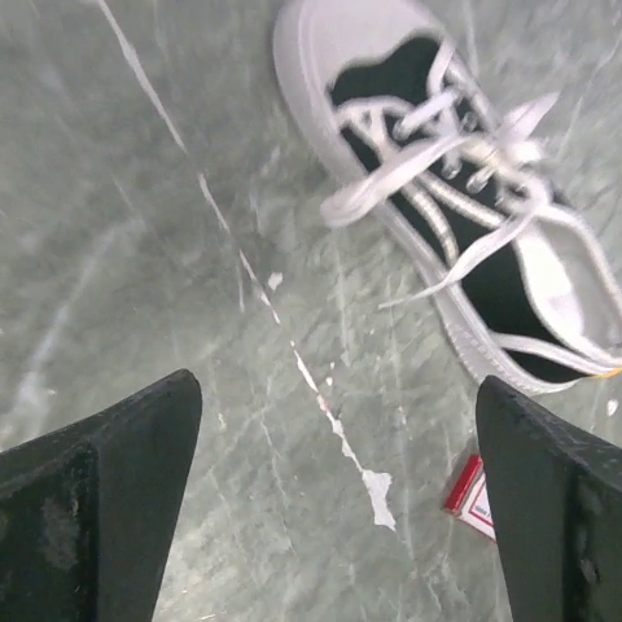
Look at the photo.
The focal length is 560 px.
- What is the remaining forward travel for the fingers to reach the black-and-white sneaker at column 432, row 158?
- Approximately 4.9 in.
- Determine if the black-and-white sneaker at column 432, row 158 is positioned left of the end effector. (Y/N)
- N
